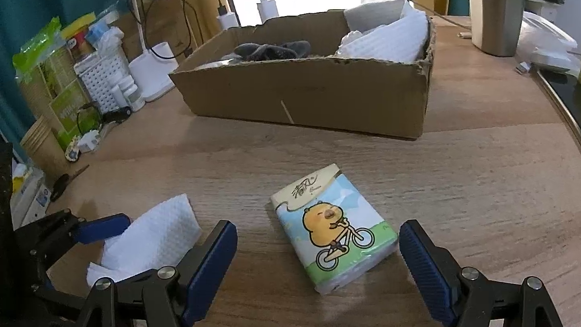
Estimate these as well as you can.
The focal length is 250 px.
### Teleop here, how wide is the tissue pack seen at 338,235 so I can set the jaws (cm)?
4.4 cm

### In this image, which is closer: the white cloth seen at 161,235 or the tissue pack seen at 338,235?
The tissue pack

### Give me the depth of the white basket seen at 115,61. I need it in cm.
32.3 cm

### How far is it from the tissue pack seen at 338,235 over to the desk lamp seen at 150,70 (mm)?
445 mm

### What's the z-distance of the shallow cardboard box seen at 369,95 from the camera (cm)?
16.1 cm

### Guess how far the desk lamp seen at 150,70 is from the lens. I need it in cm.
36.1 cm

